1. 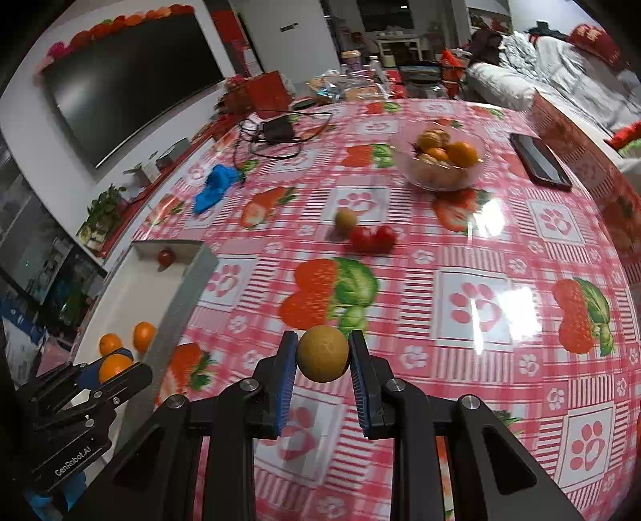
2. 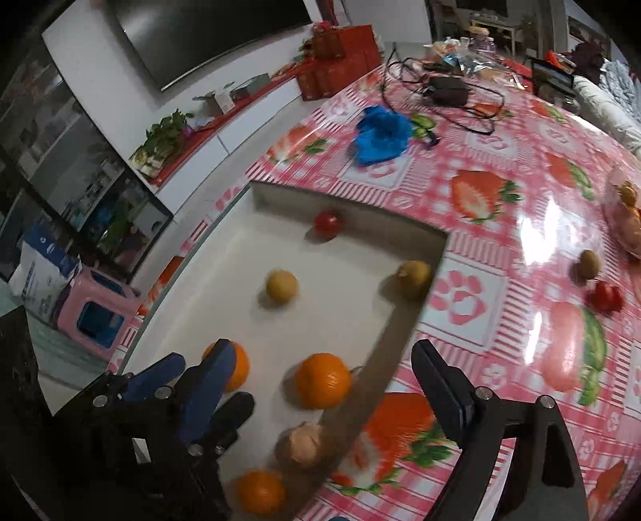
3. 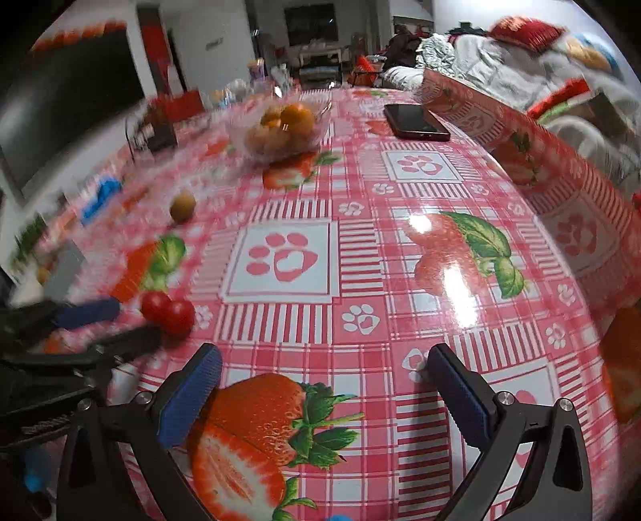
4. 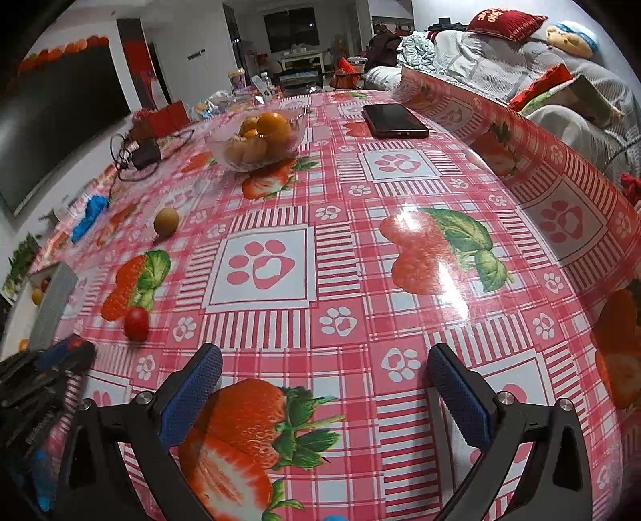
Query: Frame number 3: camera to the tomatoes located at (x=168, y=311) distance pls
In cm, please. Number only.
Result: 11.9
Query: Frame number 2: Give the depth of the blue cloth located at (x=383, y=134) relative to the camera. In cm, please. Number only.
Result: 27.6
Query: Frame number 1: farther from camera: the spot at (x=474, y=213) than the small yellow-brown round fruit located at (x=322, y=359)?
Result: Yes
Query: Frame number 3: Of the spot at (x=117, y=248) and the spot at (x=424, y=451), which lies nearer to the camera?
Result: spot at (x=424, y=451)
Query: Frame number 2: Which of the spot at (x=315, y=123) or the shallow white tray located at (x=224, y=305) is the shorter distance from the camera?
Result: shallow white tray located at (x=224, y=305)
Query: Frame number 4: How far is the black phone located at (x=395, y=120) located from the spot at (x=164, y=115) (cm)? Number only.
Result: 268.6
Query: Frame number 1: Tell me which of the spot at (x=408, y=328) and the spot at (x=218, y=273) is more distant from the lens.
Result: spot at (x=218, y=273)
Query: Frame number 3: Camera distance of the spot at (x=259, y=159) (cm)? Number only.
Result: 25.5
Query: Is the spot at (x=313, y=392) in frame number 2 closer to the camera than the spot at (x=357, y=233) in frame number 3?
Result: Yes
